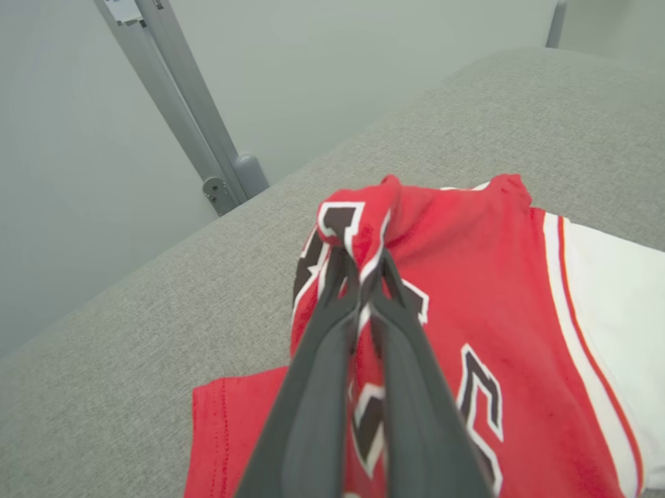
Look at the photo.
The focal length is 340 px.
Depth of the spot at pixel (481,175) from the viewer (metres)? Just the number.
0.265
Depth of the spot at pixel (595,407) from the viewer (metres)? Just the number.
0.143
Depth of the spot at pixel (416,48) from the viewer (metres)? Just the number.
0.660
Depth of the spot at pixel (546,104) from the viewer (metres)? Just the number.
0.320
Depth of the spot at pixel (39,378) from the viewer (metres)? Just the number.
0.229
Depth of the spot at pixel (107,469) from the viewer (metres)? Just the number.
0.176
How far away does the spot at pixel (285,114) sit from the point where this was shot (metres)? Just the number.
0.584
